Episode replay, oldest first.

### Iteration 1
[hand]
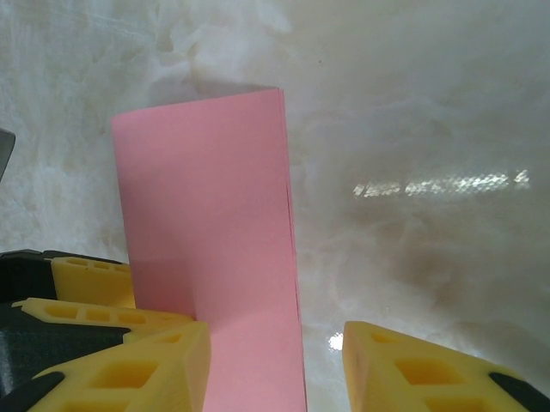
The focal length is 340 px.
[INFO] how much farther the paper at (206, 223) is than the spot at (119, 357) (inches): 2.6
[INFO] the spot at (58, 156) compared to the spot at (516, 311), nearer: spot at (516, 311)
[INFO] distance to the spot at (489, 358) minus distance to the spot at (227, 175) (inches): -1.6
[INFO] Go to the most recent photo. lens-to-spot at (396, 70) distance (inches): 3.8
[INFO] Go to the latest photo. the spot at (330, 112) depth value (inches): 4.4

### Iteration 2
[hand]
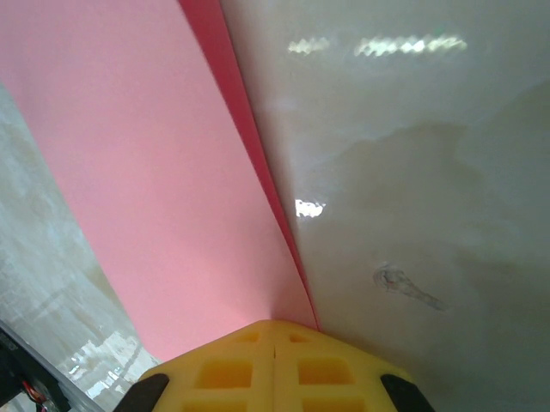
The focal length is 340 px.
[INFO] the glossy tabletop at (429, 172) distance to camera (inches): 2.0
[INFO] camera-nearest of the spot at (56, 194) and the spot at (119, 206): spot at (119, 206)

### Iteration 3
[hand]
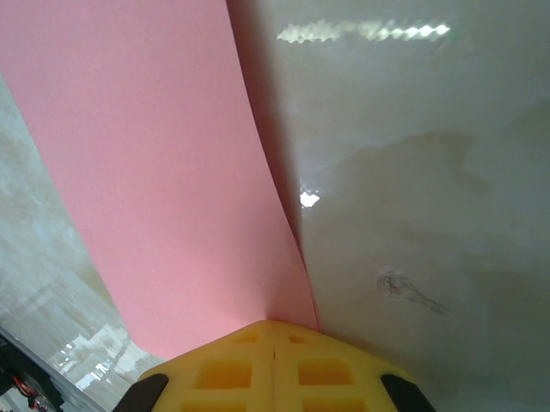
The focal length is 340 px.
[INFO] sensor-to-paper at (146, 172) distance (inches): 3.4

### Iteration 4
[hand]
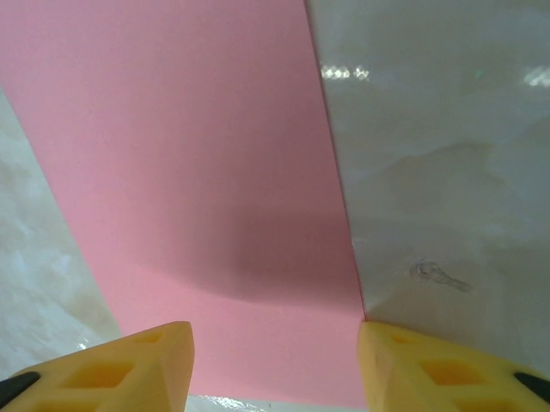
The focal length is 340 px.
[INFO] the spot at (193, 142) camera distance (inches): 3.4

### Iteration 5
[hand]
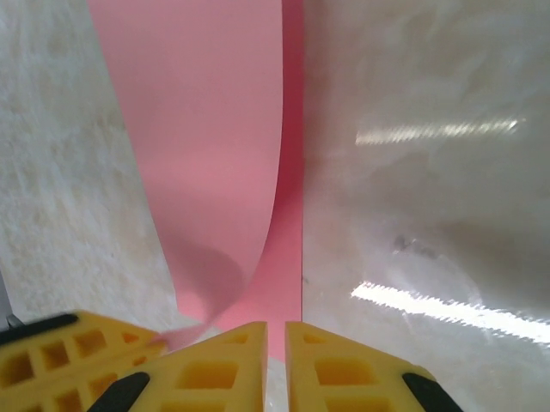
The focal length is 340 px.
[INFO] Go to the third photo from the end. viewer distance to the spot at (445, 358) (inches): 2.5
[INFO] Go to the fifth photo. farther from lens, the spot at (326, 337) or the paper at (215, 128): paper at (215, 128)

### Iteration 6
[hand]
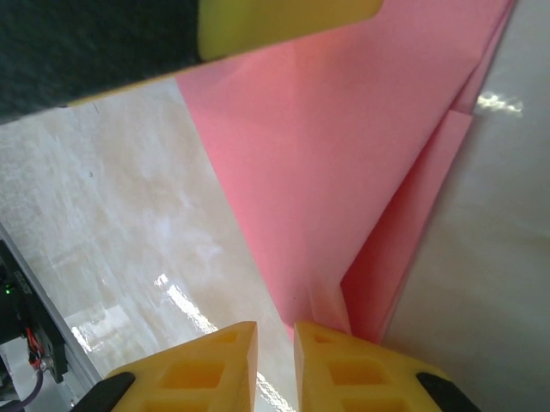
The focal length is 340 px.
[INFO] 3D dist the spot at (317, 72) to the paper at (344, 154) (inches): 0.8
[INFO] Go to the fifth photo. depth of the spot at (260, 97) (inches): 5.3
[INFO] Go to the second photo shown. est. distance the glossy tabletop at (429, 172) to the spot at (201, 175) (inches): 2.0
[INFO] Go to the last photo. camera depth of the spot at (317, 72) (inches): 3.0
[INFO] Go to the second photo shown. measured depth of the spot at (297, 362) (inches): 2.7
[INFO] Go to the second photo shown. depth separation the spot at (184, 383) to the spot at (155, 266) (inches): 2.1
